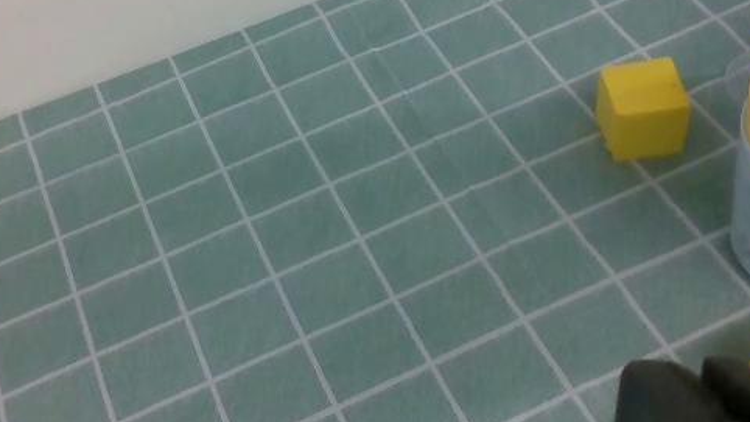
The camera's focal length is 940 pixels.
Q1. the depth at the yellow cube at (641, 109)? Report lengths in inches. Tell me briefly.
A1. The yellow cube at (641, 109) sits 18.4 inches from the camera.

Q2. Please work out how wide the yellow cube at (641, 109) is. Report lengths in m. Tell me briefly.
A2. To fit around the yellow cube at (641, 109), the fingers should spread 0.046 metres.

